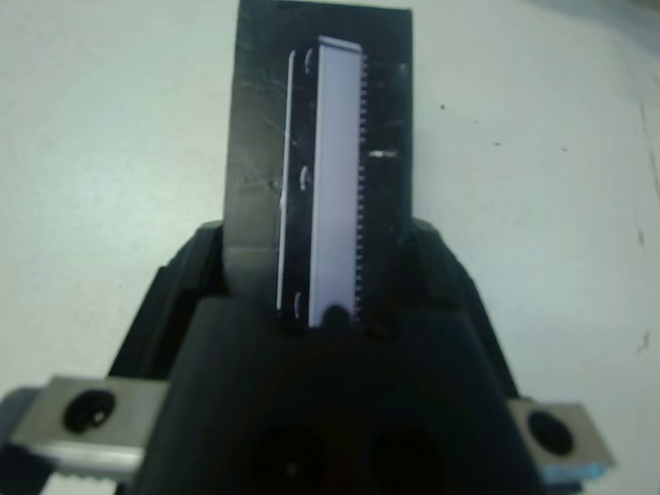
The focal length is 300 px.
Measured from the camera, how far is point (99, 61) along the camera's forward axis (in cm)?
13.2

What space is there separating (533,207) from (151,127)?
17.5cm

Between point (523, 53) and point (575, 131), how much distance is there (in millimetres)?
48

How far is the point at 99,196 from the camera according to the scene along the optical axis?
0.402 feet

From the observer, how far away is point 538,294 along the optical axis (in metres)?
0.14

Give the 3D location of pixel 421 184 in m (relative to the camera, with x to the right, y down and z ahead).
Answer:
(0.050, -0.030, 0.139)

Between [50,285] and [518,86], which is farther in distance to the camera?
[518,86]

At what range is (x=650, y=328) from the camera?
0.14 meters

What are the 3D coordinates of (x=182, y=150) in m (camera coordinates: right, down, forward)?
(-0.055, -0.042, 0.129)

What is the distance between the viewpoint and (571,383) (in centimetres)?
13.0

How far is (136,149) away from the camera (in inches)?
5.00

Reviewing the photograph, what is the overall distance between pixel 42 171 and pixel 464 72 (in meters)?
0.19

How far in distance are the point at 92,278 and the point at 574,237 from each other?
8.25 inches

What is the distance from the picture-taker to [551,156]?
0.480 feet

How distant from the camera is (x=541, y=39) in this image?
6.17 inches

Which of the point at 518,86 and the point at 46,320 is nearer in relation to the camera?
the point at 46,320

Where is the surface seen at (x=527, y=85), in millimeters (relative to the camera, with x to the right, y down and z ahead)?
(108, -83, 152)

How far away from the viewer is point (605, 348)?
0.438 ft

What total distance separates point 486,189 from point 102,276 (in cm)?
16.8

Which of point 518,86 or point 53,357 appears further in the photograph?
point 518,86

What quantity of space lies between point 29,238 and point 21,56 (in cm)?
8.4
